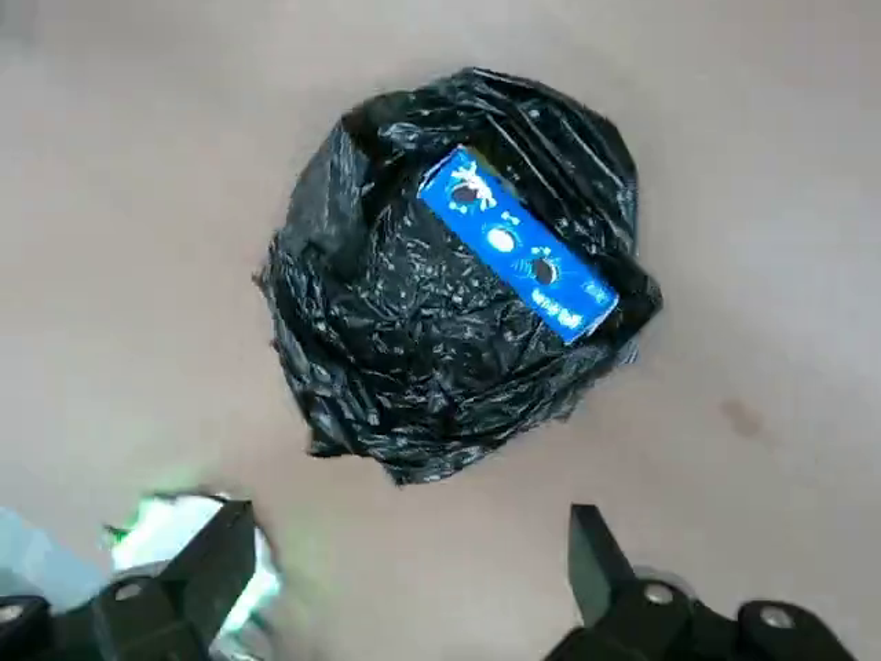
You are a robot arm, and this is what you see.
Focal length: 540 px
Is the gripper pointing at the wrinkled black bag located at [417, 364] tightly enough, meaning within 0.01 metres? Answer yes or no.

no

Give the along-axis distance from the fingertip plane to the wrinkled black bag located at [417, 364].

approximately 37.7 centimetres

